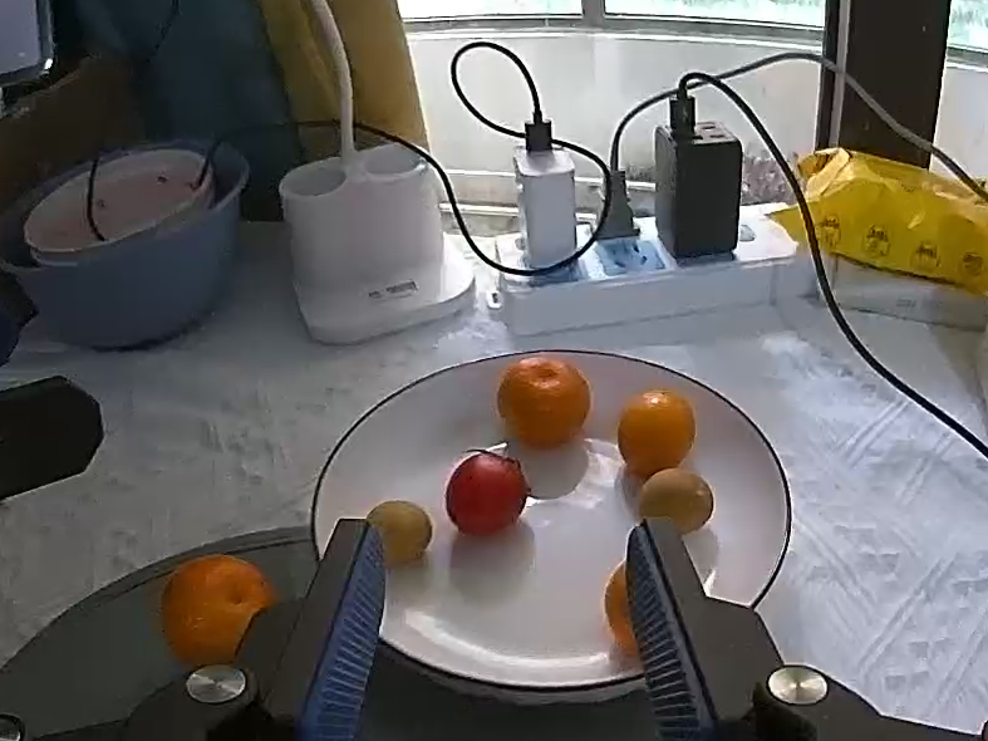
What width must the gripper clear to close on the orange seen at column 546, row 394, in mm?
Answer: ~39mm
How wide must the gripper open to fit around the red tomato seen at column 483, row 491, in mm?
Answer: ~30mm
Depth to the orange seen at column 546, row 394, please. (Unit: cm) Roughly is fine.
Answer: ~32cm
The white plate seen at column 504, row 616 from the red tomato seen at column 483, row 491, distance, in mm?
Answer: ~47mm
